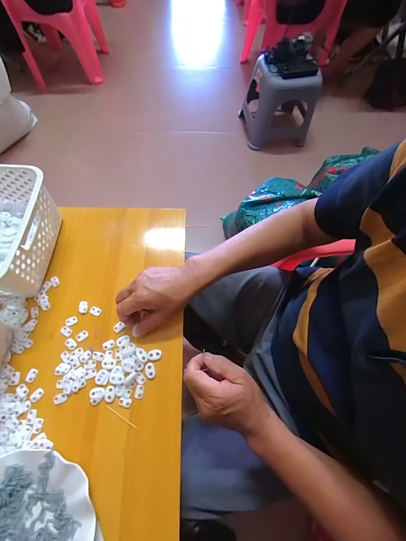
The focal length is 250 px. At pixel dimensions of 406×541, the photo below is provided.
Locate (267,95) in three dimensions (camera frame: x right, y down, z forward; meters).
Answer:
(0.284, -0.773, 1.084)

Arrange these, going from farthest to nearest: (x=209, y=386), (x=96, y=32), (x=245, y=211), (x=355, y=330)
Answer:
(x=96, y=32) > (x=245, y=211) > (x=209, y=386) > (x=355, y=330)

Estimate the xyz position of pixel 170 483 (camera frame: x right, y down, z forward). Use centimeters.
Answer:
(-4.8, 30.8, 36.7)

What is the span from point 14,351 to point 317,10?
2004mm

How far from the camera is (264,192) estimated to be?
0.845 m

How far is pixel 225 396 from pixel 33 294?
0.352 m

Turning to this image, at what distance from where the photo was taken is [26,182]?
42.0 centimetres

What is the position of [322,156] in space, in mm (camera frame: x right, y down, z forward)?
(668, -641, 1395)

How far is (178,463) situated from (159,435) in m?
0.049

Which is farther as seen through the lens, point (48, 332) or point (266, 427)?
point (48, 332)

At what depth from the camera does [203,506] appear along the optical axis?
0.396 metres

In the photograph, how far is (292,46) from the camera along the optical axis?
106.5 cm

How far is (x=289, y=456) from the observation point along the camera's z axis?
0.325 meters

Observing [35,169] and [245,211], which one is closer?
[35,169]

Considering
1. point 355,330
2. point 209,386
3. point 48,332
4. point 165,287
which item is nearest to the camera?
point 355,330

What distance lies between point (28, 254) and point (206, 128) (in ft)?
7.421

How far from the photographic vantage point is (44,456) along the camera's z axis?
0.328 metres

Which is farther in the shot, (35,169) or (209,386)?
(35,169)

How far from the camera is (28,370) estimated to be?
1.256ft

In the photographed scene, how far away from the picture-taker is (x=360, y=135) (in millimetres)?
1442

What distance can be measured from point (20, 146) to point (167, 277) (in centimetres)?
145.0

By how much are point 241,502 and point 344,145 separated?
1674 mm

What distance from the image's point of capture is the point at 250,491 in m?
0.399
